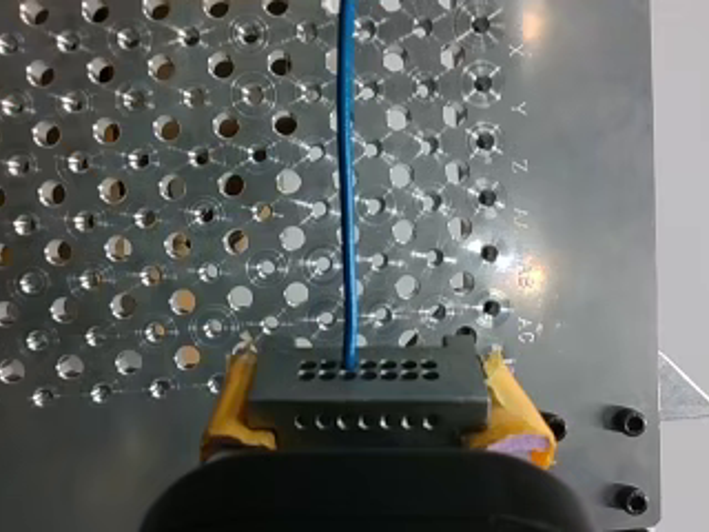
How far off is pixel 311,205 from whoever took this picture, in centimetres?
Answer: 23.6cm
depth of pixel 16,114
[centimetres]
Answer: 22.8cm
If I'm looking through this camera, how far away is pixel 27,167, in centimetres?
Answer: 23.0cm
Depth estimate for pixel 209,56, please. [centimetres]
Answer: 23.1cm
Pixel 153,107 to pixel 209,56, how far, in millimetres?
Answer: 26mm
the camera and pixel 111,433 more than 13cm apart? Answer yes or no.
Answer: yes
